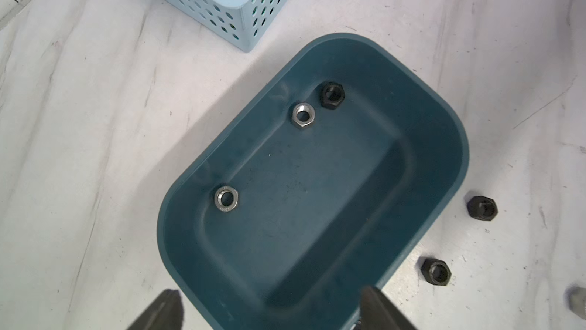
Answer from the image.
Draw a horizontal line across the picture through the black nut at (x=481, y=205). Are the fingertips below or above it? below
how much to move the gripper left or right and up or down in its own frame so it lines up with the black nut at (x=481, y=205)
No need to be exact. 22 cm to the right, then 6 cm down
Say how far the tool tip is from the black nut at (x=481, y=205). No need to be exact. 27 cm
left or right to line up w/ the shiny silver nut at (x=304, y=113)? right
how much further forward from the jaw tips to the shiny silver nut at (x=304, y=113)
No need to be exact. 19 cm
